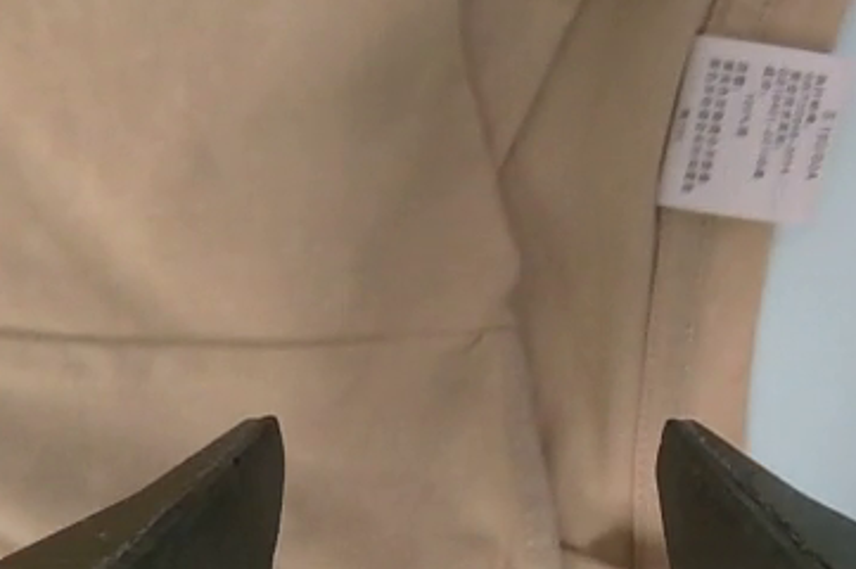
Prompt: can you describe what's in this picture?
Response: a tan piece of fabric with seams and folds fills most of the view, with a small white tag printed with dark text near the upper right. a pale bluish surface shows along the right edge. two dark gripper fingers poke in from the bottom corners.

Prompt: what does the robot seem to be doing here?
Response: handling a piece of cloth or clothing

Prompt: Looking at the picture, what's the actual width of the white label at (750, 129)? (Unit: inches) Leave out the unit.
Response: 1.2

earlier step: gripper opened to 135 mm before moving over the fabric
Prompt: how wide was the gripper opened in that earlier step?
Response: it was opened to 135 mm.

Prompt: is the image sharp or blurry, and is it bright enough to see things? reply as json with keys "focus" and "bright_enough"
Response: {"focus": "blurry", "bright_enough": true}

